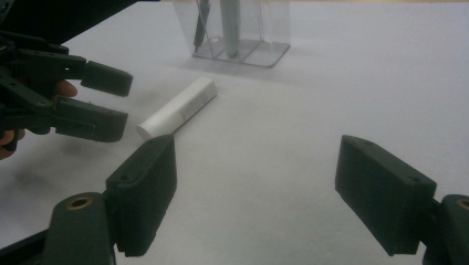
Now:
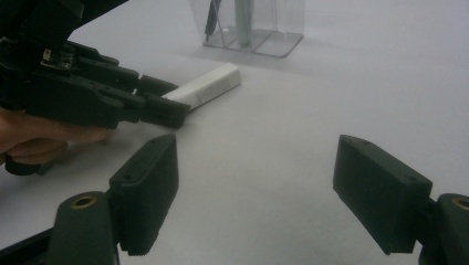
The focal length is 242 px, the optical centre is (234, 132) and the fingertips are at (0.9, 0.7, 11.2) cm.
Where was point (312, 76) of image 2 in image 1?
[299, 86]
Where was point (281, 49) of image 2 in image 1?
[268, 59]
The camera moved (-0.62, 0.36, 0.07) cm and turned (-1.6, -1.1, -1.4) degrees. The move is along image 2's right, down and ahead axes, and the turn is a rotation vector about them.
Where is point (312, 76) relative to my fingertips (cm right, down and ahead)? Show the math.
In image 1: (299, 86)
Lens distortion: small
Corrected for the turn = (299, 86) rotated by (1.6, 1.1, 1.4) degrees = (306, 80)
Disparity in x = 306 - 312 = -6 px, too small to triangulate
Estimated depth: about 24.2 cm
Right of the camera = (x - centre x) * depth / focal length = (312 - 234) * 24.2 / 242 = 7.8 cm
Down from the camera = (y - centre y) * depth / focal length = (76 - 132) * 24.2 / 242 = -5.6 cm
Offset = (right, down, depth) - fingertips = (7.8, -5.6, 24.2) - (0.9, 0.7, 11.2) = (6.9, -6.3, 13.0) cm
Between the fingers? no
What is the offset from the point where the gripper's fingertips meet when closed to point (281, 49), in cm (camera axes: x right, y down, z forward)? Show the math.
In image 1: (268, 59)
Lens distortion: small
Corrected for the turn = (268, 59) rotated by (1.6, 1.1, 1.4) degrees = (275, 52)
Disparity in x = 275 - 281 = -6 px, too small to triangulate
Estimated depth: about 26.8 cm
Right of the camera = (x - centre x) * depth / focal length = (281 - 234) * 26.8 / 242 = 5.2 cm
Down from the camera = (y - centre y) * depth / focal length = (49 - 132) * 26.8 / 242 = -9.2 cm
Offset = (right, down, depth) - fingertips = (5.2, -9.2, 26.8) - (0.9, 0.7, 11.2) = (4.3, -9.9, 15.6) cm
Between the fingers? no
